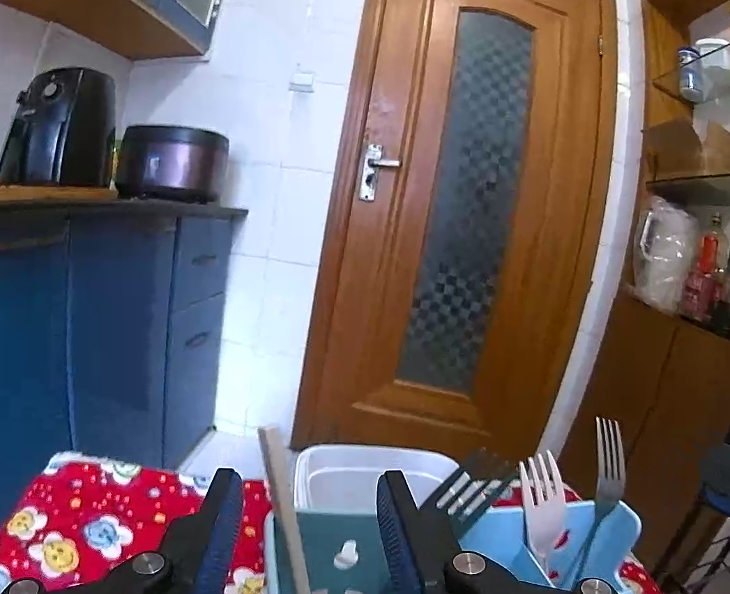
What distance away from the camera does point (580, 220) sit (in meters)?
1.26

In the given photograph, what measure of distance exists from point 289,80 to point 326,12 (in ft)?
0.93

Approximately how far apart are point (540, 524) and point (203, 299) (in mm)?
1142

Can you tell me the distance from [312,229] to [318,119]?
356 millimetres

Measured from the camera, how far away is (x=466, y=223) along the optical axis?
1298 mm

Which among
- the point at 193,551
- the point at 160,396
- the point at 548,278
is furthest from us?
the point at 548,278

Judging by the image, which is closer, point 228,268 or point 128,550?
point 128,550

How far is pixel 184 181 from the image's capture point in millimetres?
1019

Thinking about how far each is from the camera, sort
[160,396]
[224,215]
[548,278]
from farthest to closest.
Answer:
[548,278]
[224,215]
[160,396]

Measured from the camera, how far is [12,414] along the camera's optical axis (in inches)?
17.54

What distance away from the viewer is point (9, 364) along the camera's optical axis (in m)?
0.44

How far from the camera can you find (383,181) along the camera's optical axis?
128.1 cm

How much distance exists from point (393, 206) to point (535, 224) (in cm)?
44.9

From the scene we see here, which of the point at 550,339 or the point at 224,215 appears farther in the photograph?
the point at 550,339

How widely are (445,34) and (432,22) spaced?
0.06m

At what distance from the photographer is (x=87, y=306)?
2.046ft

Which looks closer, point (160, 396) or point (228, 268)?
point (160, 396)

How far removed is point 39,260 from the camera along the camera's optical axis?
1.578ft

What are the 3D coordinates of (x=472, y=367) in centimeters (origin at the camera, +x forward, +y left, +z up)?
(136.7, -35.3, -22.1)

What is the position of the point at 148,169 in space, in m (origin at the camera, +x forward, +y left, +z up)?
(0.980, 0.538, 0.348)

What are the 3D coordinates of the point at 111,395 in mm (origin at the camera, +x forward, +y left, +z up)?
(733, 502, -182)

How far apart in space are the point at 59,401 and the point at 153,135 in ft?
2.36

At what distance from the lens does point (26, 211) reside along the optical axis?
0.43m
